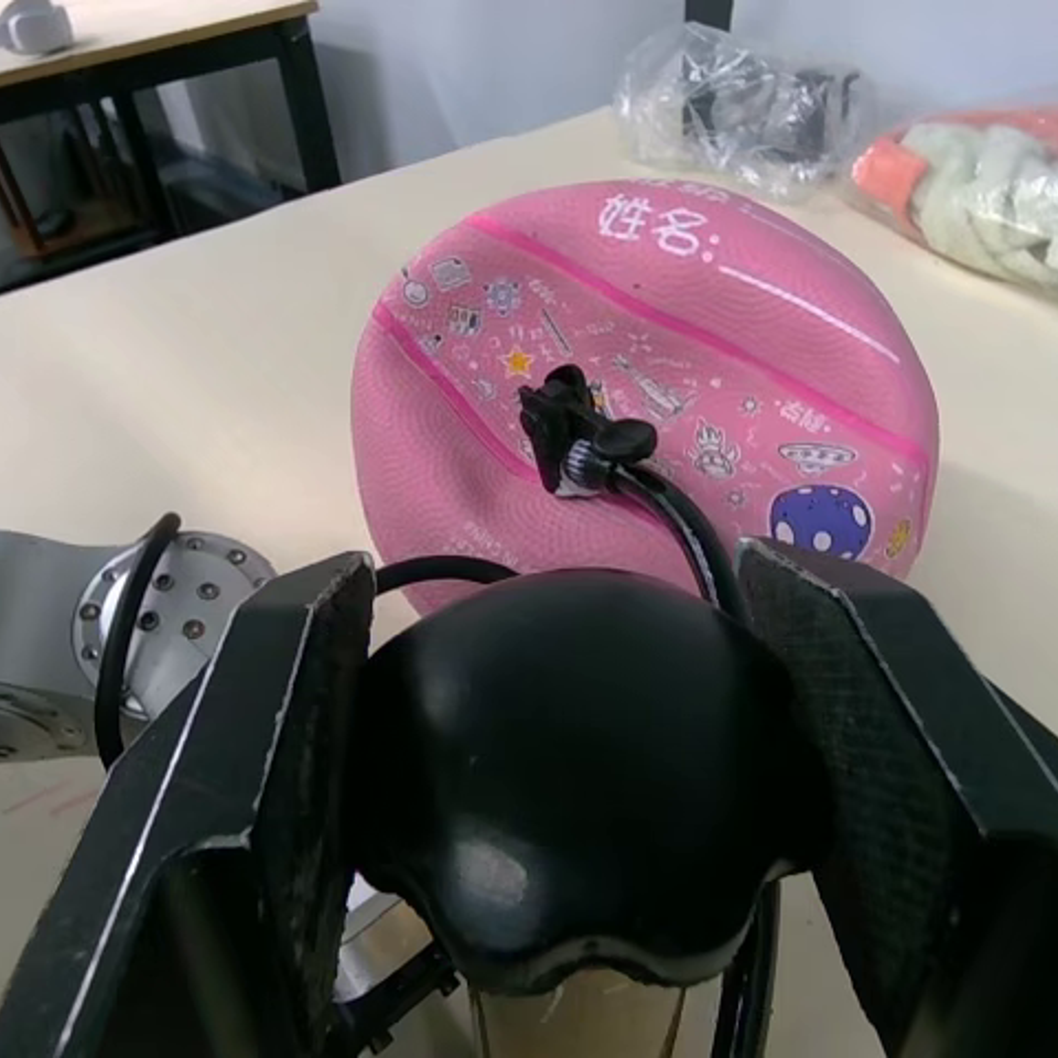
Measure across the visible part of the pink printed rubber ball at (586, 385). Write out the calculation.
Physical size ≈ 15.3 cm
Edge pixels: (353, 385), (929, 385)
Size in pixels = 929 − 353 = 576 px
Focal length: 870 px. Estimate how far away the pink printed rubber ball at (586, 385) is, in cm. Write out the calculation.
Distance from the camera = focal length × physical size ÷ size in pixels = 870 × 15.3 ÷ 576 = 23.1 cm
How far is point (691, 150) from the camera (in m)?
0.666
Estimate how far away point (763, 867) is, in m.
0.068
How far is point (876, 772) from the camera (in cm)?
6.6
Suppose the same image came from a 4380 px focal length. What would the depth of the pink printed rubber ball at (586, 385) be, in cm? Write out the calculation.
Distance from the camera = focal length × physical size ÷ size in pixels = 4380 × 15.3 ÷ 576 = 116.3 cm
